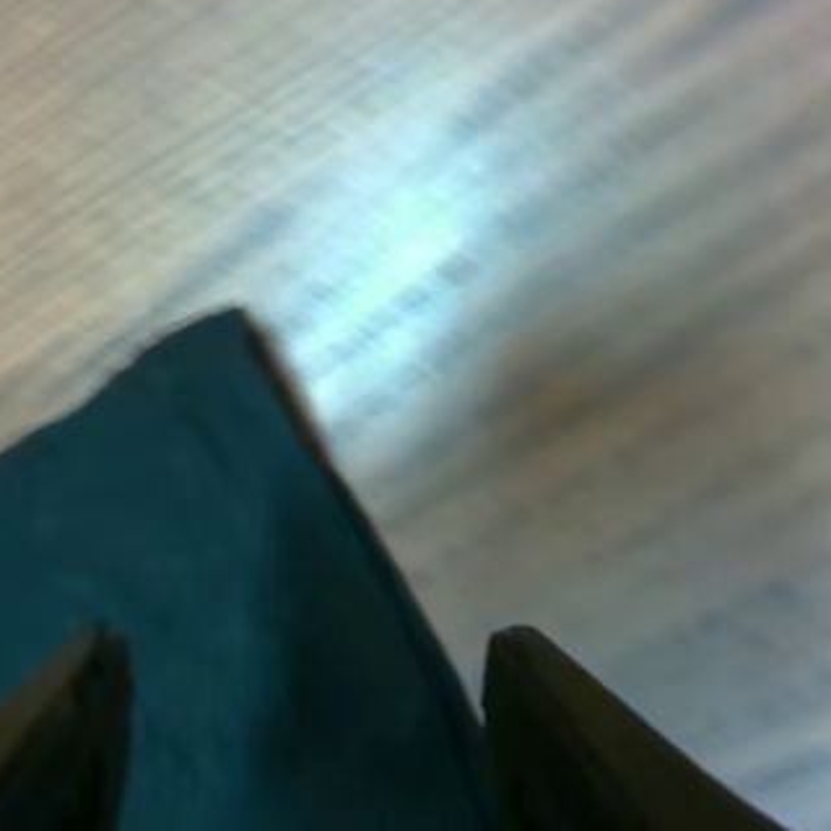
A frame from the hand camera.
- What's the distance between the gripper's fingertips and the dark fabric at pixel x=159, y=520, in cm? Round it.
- I'd put it at 7 centimetres.
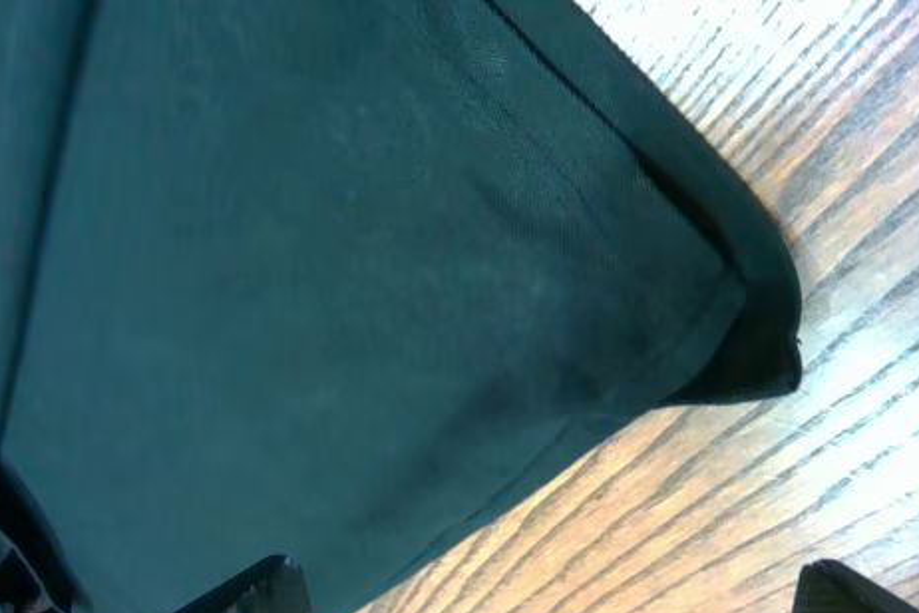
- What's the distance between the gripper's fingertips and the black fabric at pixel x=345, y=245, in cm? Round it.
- I'd put it at 13 centimetres.
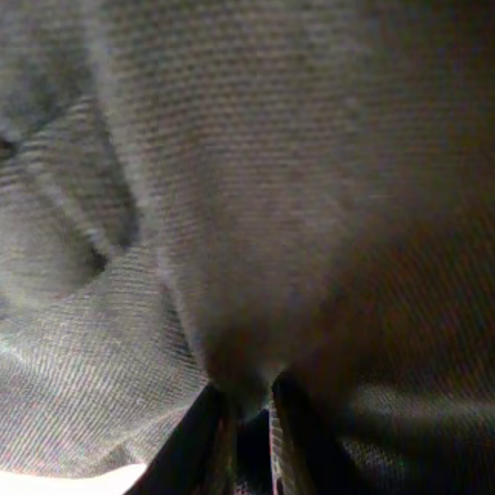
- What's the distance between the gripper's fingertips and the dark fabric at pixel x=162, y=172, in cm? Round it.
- I'd put it at 5 centimetres.
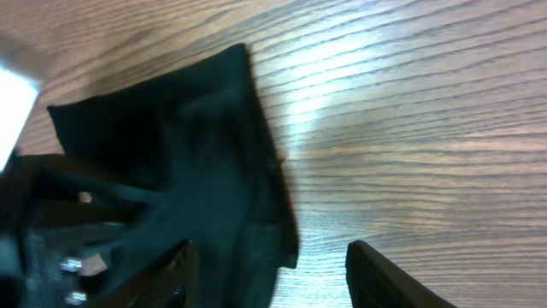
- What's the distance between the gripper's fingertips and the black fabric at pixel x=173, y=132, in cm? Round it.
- I'd put it at 18 centimetres.
